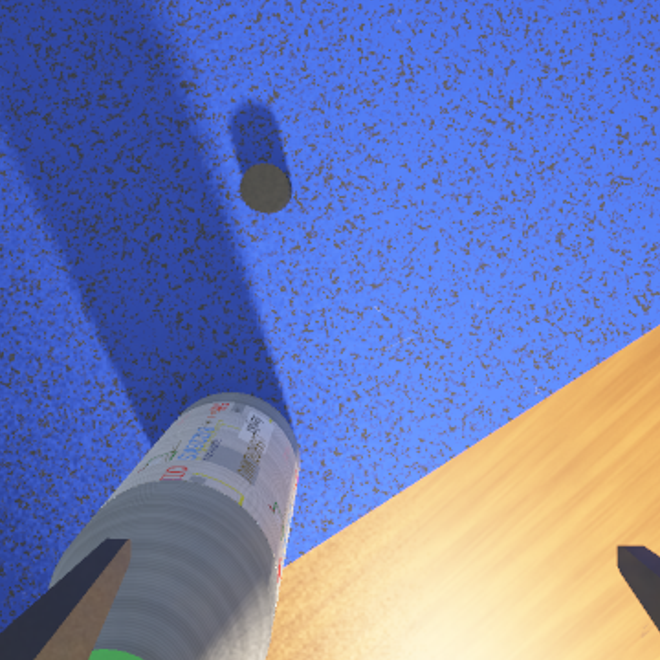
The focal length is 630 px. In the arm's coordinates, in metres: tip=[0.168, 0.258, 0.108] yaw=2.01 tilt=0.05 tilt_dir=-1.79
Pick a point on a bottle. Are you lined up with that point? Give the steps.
Bottle: at (198, 545)
Spot straight below the gripper: (354, 365)
Error right in the image: about -0.040 m
Error up in the image: about -0.019 m
Image right, in the arm's axes = (cos(yaw), sin(yaw)) = (cos(2.01), sin(2.01)) = (-0.425, 0.905)
Image up, in the arm's axes = (-sin(yaw), cos(yaw)) = (-0.905, -0.425)
Move = error right * image right + error up * image up = -0.040 * (-0.425, 0.905) + (-0.019) * (-0.905, -0.425) = (0.034, -0.028) m
Target = tip + move = (0.168, 0.258) + (0.034, -0.028) = (0.202, 0.230) m
Length of the move = sqrt(0.034^2 + (-0.028)^2) = 0.044 m
Lined up (within 0.02 m)? 0.044 >= 0.02, so no
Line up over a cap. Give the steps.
Cap: at (266, 189)
Spot straight below the gripper: (354, 365)
Error right in the image: about -0.035 m
Error up in the image: about 0.071 m
Image right, in the arm's axes = (cos(yaw), sin(yaw)) = (cos(2.01), sin(2.01)) = (-0.425, 0.905)
Image up, in the arm's axes = (-sin(yaw), cos(yaw)) = (-0.905, -0.425)
Move = error right * image right + error up * image up = -0.035 * (-0.425, 0.905) + 0.071 * (-0.905, -0.425) = (-0.049, -0.062) m
Target = tip + move = (0.168, 0.258) + (-0.049, -0.062) = (0.119, 0.196) m
Length of the move = sqrt((-0.049)^2 + (-0.062)^2) = 0.079 m
Lined up before the move (within 0.02 m)? 0.079 >= 0.02, so no
